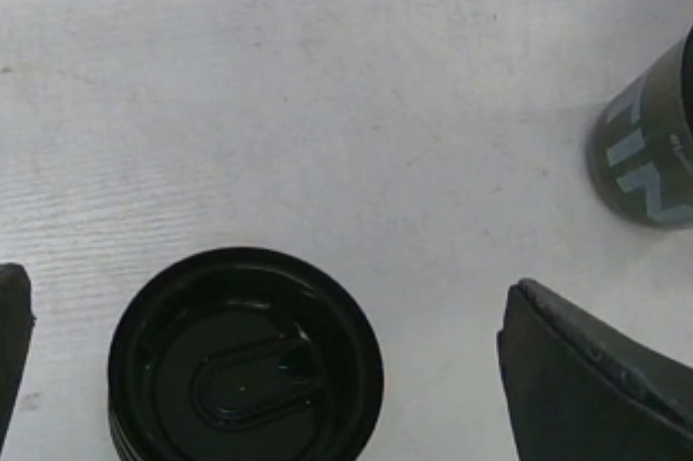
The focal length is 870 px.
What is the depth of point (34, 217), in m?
0.34
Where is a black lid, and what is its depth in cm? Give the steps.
Pixel: (243, 358)
Endpoints: (111, 388), (380, 388)
Size in pixels = 380 - 111 = 269 px
Actual size ≈ 8.7 cm
Distance = focal length · actual size / size in pixels = 870 · 8.7 / 269 = 28.1 cm
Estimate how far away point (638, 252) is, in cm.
38.2
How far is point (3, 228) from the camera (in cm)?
33.5
